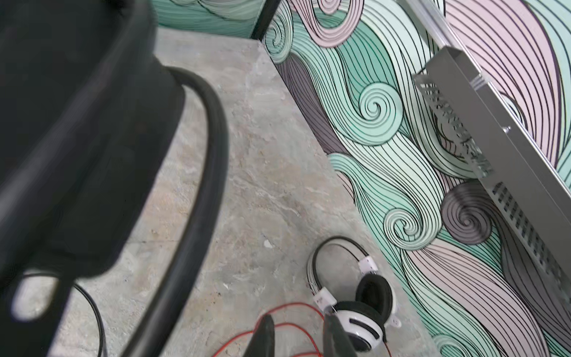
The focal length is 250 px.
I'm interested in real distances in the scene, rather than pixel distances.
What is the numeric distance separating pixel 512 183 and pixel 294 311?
41.0 centimetres

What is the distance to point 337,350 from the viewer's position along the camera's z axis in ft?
0.23

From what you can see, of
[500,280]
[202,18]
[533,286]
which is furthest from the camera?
[202,18]

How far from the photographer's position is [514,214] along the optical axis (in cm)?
34.8

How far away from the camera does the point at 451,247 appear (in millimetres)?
567

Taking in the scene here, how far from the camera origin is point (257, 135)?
64.0cm

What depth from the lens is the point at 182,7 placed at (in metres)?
0.68

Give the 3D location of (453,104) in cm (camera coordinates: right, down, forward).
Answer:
(25.9, -10.6, 37.2)

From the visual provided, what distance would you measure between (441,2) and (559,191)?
0.39m

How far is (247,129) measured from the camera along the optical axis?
632mm

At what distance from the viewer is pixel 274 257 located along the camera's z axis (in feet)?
1.67

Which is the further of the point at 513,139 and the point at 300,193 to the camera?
the point at 300,193

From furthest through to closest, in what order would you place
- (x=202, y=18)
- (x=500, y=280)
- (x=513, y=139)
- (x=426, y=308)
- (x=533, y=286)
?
1. (x=202, y=18)
2. (x=426, y=308)
3. (x=500, y=280)
4. (x=533, y=286)
5. (x=513, y=139)

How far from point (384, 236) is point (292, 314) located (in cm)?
35.5

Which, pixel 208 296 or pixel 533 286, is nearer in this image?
pixel 208 296

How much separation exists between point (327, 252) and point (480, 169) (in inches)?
13.49

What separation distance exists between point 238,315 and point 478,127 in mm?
473

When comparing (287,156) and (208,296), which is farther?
(287,156)

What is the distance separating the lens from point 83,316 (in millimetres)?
336

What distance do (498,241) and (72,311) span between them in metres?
0.74

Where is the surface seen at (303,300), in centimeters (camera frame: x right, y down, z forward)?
(3.8, 23.1, 49.7)

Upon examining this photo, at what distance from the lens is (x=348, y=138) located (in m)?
0.71

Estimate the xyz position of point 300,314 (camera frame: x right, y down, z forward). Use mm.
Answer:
(32, 250, 480)
